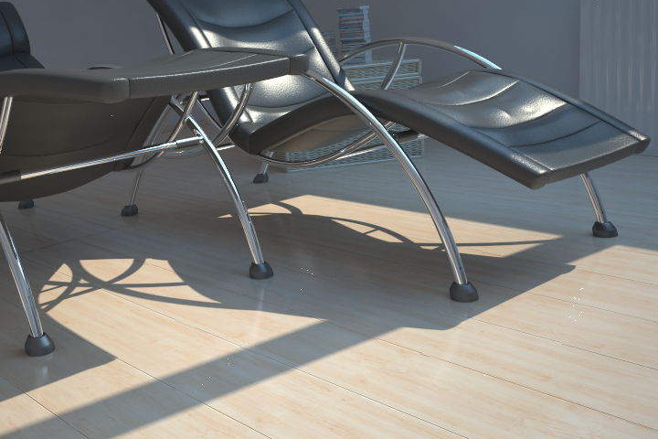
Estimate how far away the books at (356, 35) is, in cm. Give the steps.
Opposite edges: (353, 7), (356, 64)
Real size ≈ 30.2 cm
Size in pixels = √((356 − 353)² + (64 − 7)²) = 57 px
Focal length ≈ 810 px
Depth = focal length × real size ÷ size in pixels = 810 × 30.2 ÷ 57 = 429.2 cm
